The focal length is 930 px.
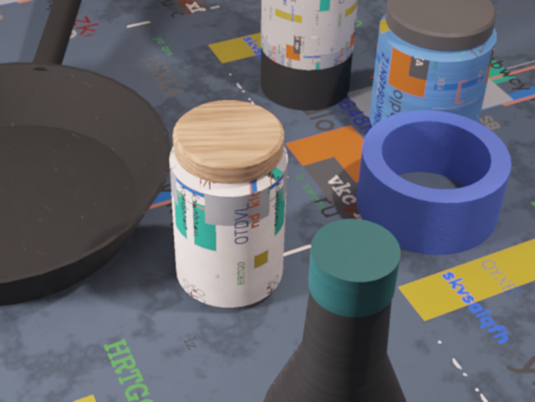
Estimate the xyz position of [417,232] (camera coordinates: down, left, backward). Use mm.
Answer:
(21, -101, -627)

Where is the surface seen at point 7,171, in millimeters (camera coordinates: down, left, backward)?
(-22, 193, -689)

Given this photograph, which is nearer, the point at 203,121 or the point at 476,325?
the point at 203,121

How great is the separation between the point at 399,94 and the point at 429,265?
0.450 feet

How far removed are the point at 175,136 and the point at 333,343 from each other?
246mm

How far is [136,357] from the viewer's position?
56.6cm

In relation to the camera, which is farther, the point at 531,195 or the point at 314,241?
the point at 531,195

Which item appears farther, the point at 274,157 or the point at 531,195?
the point at 531,195

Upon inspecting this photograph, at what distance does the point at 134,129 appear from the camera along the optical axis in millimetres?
695

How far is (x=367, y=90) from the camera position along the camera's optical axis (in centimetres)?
78.4

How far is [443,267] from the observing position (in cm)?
62.9

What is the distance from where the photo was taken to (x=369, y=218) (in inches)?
25.65

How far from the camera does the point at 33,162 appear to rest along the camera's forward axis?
27.45 inches

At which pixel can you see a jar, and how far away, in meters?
(433, 57), 0.660 meters

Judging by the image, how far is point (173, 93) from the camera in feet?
2.54

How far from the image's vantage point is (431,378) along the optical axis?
55.9cm

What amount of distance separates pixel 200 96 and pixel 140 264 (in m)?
0.20

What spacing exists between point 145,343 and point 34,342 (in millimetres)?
68
